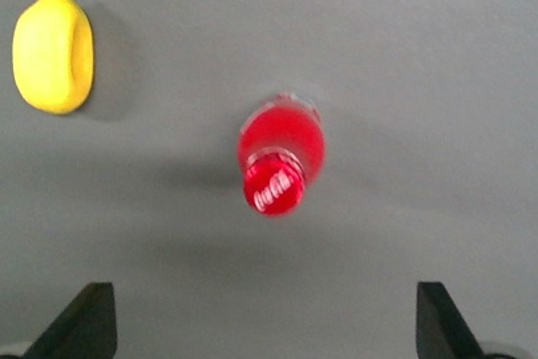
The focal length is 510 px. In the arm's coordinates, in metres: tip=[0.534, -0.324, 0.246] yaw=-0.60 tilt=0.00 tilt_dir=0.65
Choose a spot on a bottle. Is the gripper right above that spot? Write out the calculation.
Bottle: at (287, 172)
Going straight down, the gripper lands at: (269, 222)
Error right in the image ≈ 0.009 m
Error up in the image ≈ 0.021 m
Image right, in the arm's axes = (cos(yaw), sin(yaw)) = (cos(-0.60), sin(-0.60)) = (0.825, -0.565)
Image up, in the arm's axes = (-sin(yaw), cos(yaw)) = (0.565, 0.825)
Move = error right × image right + error up × image up = 0.009 × (0.825, -0.565) + 0.021 × (0.565, 0.825) = (0.019, 0.012) m
New position = tip + move = (0.534, -0.324) + (0.019, 0.012) = (0.553, -0.312) m
Length of the move = √(0.019² + 0.012²) = 0.022 m
Lined up (within 0.02 m)? 0.022 ≥ 0.02, so no
